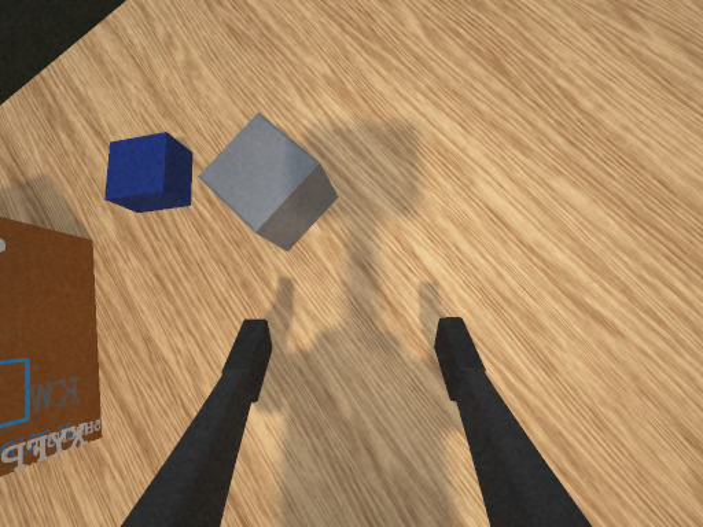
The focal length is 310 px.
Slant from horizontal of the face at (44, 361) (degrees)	90
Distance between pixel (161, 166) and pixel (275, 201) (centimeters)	9
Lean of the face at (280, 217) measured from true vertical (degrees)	0
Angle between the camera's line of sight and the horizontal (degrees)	76
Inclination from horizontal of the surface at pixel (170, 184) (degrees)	89
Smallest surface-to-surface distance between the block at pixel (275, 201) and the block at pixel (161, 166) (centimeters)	4
